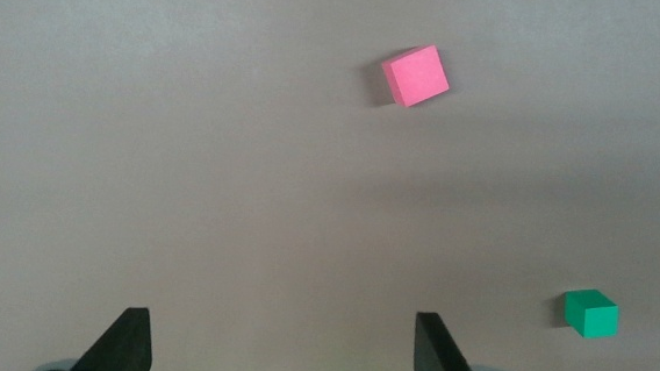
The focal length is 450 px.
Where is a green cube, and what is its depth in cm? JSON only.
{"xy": [593, 313], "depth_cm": 65.3}
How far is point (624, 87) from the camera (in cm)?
63.0
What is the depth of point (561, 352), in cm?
72.7
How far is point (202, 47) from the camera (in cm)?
60.3
